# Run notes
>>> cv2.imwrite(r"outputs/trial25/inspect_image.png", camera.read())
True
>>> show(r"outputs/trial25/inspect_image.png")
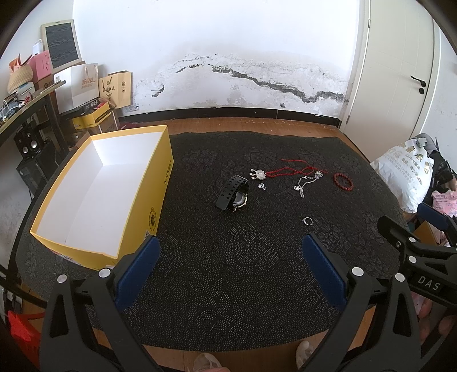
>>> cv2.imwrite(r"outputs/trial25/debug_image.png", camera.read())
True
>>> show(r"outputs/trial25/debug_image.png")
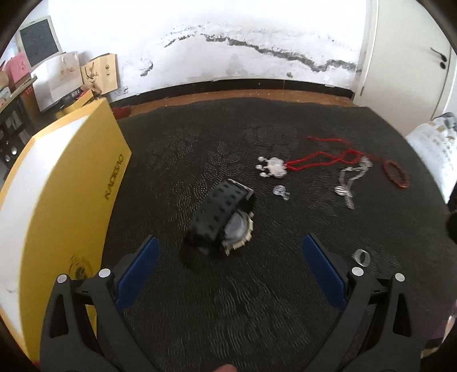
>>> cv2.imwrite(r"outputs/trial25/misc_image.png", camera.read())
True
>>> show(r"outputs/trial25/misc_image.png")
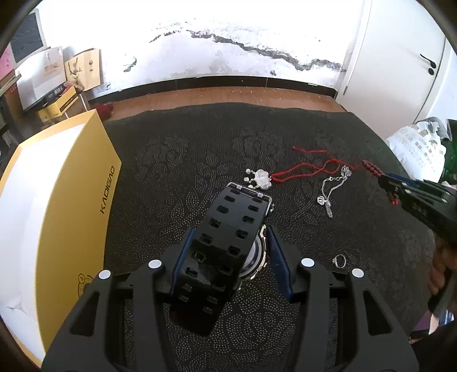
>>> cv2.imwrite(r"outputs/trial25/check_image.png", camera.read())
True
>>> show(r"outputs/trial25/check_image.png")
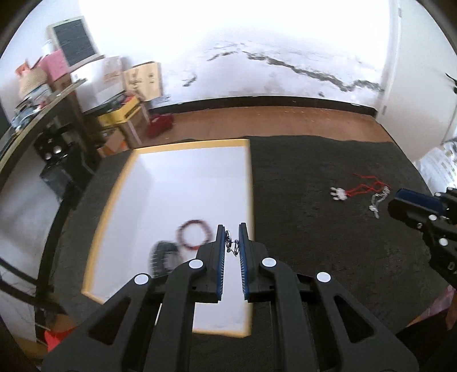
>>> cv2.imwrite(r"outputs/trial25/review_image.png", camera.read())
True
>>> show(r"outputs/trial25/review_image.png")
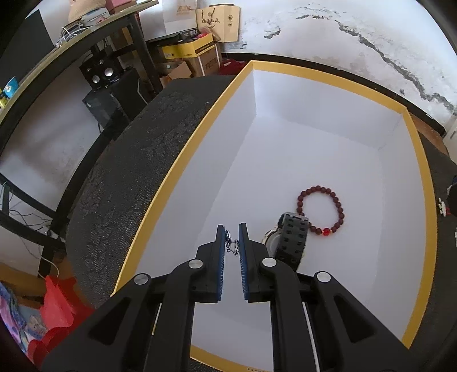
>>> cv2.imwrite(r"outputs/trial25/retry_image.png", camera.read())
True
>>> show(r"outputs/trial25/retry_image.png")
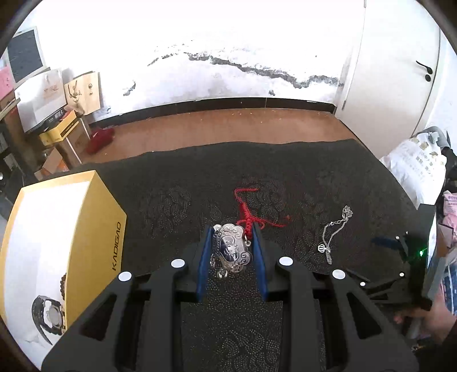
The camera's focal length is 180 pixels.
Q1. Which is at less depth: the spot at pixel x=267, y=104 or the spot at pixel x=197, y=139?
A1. That's the spot at pixel x=197, y=139.

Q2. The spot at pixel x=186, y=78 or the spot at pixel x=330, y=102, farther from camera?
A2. I think the spot at pixel x=330, y=102.

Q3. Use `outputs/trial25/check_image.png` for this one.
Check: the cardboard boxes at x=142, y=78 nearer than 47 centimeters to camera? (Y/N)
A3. N

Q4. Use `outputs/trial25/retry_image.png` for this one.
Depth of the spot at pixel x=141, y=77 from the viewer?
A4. The camera is 108 centimeters from the spot at pixel x=141, y=77.

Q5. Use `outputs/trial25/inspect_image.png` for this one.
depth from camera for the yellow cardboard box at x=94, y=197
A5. About 34 centimeters.

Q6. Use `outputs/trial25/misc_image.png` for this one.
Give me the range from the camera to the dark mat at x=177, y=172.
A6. I'd say 25 centimeters.

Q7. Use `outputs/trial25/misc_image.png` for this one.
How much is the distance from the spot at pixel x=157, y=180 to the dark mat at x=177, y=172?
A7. Around 3 centimeters, point to point.

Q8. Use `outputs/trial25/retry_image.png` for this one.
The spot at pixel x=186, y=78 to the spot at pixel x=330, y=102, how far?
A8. Best guess: 146 centimeters.

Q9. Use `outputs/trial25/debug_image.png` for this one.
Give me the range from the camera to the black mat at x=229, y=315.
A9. I'd say 13 centimeters.

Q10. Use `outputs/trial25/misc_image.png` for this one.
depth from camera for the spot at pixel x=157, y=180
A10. Looks like 24 centimeters.

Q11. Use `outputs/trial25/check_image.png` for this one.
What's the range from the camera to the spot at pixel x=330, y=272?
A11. Close to 25 centimeters.

